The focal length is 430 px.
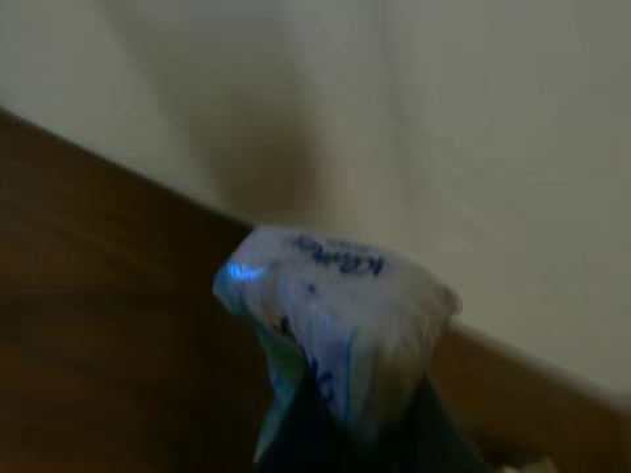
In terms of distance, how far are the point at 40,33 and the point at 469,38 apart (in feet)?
0.658

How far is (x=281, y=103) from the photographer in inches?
8.73

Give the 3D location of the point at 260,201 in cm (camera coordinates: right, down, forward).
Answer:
(-3.7, -2.4, 29.9)

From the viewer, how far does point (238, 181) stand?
0.285 meters

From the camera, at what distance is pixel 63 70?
0.231 meters

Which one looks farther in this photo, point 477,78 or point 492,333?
point 492,333

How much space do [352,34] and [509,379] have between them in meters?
0.422

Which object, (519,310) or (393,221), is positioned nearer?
(393,221)

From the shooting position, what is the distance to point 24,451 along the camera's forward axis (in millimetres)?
212

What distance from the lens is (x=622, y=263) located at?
286 millimetres

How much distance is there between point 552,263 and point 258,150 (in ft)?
0.737

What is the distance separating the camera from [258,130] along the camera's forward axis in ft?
0.793

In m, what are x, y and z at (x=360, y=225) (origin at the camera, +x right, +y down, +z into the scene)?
(0.033, -0.008, 0.300)

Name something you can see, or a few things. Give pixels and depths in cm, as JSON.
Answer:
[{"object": "pale wall", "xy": [529, 158], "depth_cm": 22.0}]

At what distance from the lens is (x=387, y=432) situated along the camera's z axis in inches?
2.48

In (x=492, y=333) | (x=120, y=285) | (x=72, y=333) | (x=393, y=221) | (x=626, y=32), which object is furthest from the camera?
(x=492, y=333)

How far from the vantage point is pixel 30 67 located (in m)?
0.233

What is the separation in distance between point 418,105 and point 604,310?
274 mm
